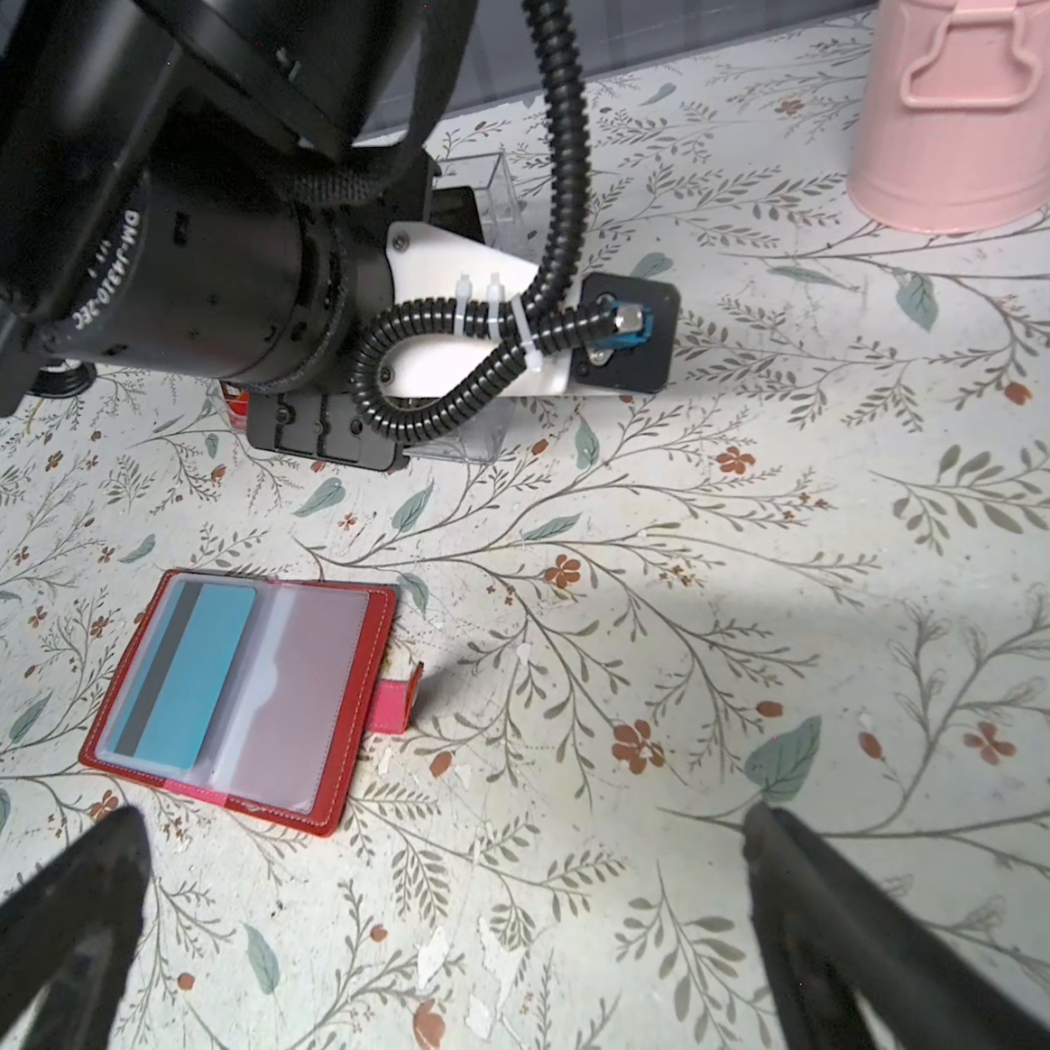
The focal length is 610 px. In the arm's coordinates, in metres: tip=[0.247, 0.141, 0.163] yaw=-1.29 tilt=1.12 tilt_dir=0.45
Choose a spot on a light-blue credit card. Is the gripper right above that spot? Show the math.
Light-blue credit card: pixel (186, 678)
Spot straight below the gripper: (594, 907)
Offset right in the picture: about -0.188 m
Offset up in the picture: about 0.097 m
Picture right, in the arm's axes = (cos(yaw), sin(yaw)) = (cos(-1.29), sin(-1.29)) = (0.277, -0.961)
Picture up, in the arm's axes = (-sin(yaw), cos(yaw)) = (0.961, 0.277)
Move = offset right * picture right + offset up * picture up = -0.188 * (0.277, -0.961) + 0.097 * (0.961, 0.277) = (0.041, 0.208) m
Target = tip + move = (0.247, 0.141) + (0.041, 0.208) = (0.288, 0.349) m
Length of the move = sqrt(0.041^2 + 0.208^2) = 0.212 m
Lined up (within 0.02 m)? 0.212 >= 0.02, so no
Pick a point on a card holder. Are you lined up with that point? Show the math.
Card holder: pixel (263, 699)
Spot straight below the gripper: (594, 907)
Offset right in the picture: about -0.145 m
Offset up in the picture: about 0.083 m
Picture right, in the arm's axes = (cos(yaw), sin(yaw)) = (cos(-1.29), sin(-1.29)) = (0.277, -0.961)
Picture up, in the arm's axes = (-sin(yaw), cos(yaw)) = (0.961, 0.277)
Move = offset right * picture right + offset up * picture up = -0.145 * (0.277, -0.961) + 0.083 * (0.961, 0.277) = (0.040, 0.162) m
Target = tip + move = (0.247, 0.141) + (0.040, 0.162) = (0.287, 0.303) m
Length of the move = sqrt(0.040^2 + 0.162^2) = 0.167 m
Lined up (within 0.02 m)? 0.167 >= 0.02, so no
